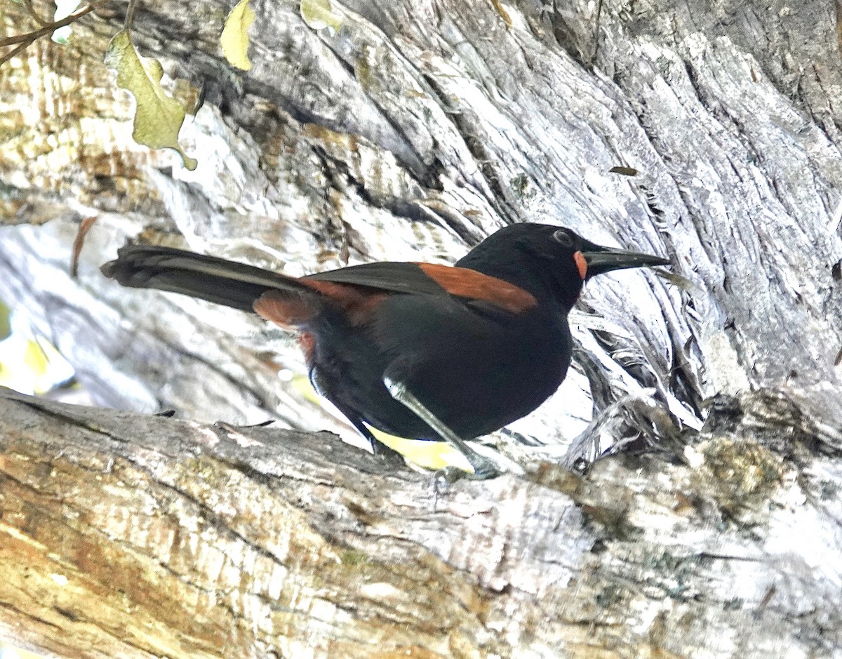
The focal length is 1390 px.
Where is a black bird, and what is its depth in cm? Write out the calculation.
Position in the image: (417, 324)
Edges: (102, 269), (666, 261)
Size in the image = sqrt((666 - 102)^2 + (269 - 261)^2) = 564 px
Physical size: about 24.5 cm
Depth = focal length * physical size / size in the image = 1390 * 24.5 / 564 = 60.4 cm
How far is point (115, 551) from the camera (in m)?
0.50
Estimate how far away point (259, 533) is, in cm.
51.3
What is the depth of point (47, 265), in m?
0.85
